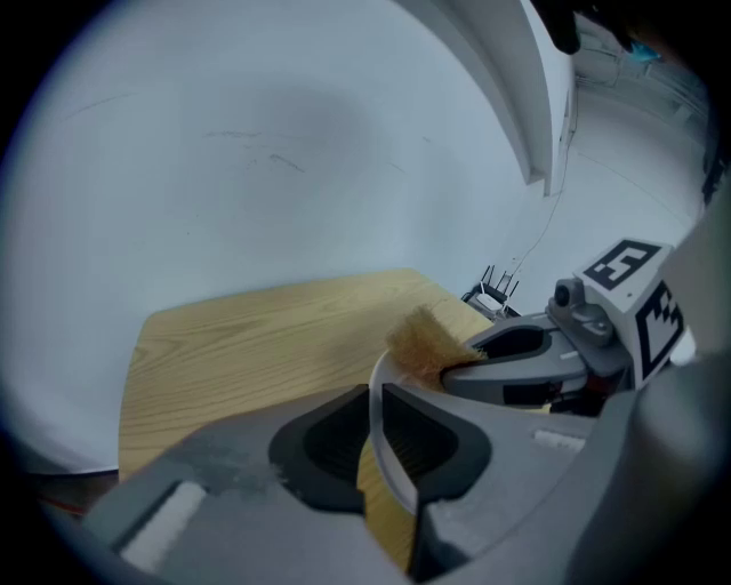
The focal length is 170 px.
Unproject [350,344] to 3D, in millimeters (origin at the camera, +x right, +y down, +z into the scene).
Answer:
(-25, 65, 220)

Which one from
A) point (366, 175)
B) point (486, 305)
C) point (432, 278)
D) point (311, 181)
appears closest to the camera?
point (311, 181)

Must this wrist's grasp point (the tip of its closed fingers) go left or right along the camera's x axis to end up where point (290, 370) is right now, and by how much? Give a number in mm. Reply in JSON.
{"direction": "left", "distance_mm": 95}

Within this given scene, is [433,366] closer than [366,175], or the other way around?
[433,366]

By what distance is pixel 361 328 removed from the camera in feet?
0.81

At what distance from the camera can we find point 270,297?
10.19 inches

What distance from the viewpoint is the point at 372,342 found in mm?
231

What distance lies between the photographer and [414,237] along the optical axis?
437 mm

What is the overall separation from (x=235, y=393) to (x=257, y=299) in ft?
0.50

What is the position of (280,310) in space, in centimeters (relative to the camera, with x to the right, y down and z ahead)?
(-13.3, 2.3, 24.3)

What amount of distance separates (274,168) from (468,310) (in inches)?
17.08

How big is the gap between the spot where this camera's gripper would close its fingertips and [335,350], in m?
0.11

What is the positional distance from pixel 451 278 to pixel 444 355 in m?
0.73

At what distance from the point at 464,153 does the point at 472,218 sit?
277 mm

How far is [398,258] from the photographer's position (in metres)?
0.45

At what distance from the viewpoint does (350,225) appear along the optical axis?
314 mm

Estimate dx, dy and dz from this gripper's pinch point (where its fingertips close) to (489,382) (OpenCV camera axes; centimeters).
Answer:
(7.1, 0.4, -1.7)

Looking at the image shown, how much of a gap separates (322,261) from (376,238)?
5.07 inches

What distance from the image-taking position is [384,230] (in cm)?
36.8

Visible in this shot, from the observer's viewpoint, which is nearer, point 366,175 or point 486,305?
point 366,175

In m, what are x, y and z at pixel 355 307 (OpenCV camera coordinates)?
(-0.022, 0.021, 0.282)

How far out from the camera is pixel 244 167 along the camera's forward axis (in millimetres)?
167

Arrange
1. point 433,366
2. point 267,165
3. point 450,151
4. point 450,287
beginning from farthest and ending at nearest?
point 450,287
point 450,151
point 267,165
point 433,366

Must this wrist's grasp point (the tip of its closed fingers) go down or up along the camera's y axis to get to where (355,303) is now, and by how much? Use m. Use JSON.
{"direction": "up", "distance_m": 0.039}

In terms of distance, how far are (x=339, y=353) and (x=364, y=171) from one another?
30.0 cm

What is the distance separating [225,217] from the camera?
0.608ft

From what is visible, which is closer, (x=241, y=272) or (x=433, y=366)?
(x=433, y=366)
